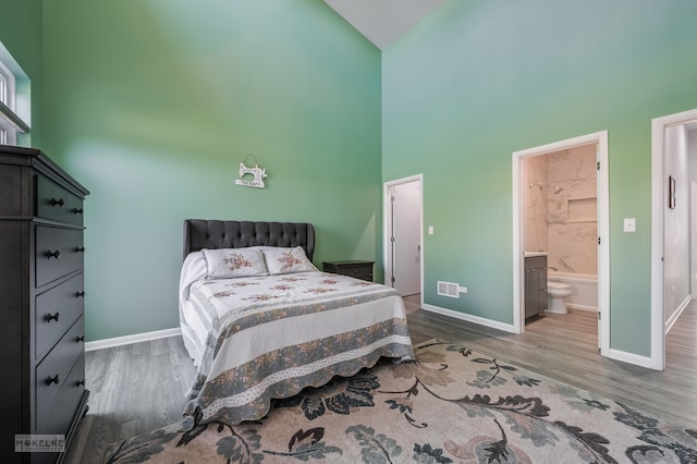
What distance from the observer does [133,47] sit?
3.05 m

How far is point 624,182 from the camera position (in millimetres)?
2574

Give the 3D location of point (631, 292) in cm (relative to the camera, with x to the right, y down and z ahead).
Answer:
(249, 53, 254)

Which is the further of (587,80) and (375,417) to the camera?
(587,80)

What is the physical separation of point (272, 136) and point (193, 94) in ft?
3.33

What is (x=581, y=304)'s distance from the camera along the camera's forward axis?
4492 mm

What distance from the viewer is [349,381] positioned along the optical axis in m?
2.21

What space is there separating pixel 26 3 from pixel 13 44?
524mm

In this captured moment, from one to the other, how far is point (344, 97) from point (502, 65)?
7.42 ft

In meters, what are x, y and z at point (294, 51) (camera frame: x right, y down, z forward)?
(-0.77, -2.59, 4.14)

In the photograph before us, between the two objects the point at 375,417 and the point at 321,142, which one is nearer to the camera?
the point at 375,417

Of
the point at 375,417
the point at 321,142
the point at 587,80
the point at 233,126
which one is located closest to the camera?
the point at 375,417

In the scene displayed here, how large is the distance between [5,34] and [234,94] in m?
1.94

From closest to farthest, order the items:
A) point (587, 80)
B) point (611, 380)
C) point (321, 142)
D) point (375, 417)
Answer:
point (375, 417) < point (611, 380) < point (587, 80) < point (321, 142)

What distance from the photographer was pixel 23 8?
2.27m

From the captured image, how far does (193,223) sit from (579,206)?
604 centimetres

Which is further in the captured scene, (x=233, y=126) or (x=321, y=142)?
(x=321, y=142)

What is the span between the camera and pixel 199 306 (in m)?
2.27

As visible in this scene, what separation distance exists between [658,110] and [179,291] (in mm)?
4837

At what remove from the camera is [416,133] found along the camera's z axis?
450 cm

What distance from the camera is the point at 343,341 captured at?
216cm

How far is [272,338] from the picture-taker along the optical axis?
6.02 feet

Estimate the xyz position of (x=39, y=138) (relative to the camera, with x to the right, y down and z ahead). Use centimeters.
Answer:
(-276, -83, 258)
